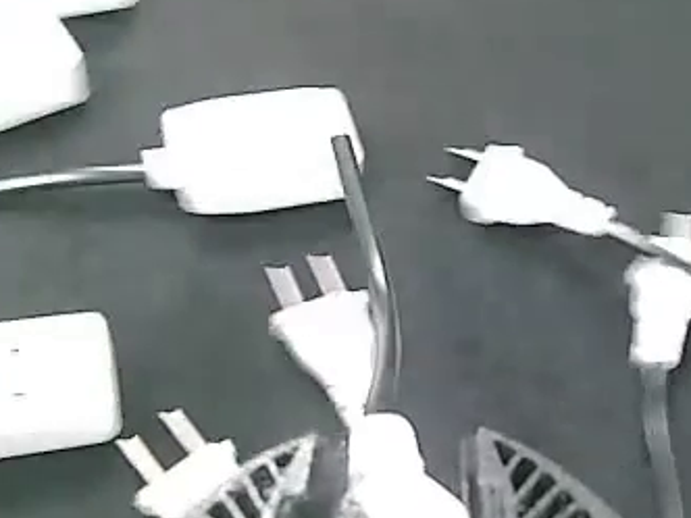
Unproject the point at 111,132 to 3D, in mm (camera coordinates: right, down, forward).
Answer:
(-70, -38, 300)

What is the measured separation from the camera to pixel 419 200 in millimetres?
291

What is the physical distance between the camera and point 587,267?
0.281 metres

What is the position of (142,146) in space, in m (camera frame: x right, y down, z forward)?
(-0.061, -0.034, 0.297)

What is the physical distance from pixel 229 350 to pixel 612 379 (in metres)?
0.108

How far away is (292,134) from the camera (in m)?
0.277

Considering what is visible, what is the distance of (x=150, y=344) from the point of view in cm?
26.3

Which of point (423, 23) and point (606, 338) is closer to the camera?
point (606, 338)

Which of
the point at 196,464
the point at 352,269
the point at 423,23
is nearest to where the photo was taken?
the point at 196,464

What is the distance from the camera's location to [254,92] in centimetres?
30.9

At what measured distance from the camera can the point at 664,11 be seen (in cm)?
33.7

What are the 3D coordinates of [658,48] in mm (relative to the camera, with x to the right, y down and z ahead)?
(109, -74, 327)

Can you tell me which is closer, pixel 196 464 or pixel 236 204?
pixel 196 464

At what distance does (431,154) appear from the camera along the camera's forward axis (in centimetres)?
30.0

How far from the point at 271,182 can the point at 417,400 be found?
0.076 metres

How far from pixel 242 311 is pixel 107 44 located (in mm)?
106

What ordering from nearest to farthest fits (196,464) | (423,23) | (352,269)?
(196,464) → (352,269) → (423,23)

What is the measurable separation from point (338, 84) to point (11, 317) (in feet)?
0.404

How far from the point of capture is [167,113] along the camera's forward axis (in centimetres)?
28.5

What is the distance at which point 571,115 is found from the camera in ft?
1.019

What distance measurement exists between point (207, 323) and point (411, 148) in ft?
0.283

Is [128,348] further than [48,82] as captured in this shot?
No

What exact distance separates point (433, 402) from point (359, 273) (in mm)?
45
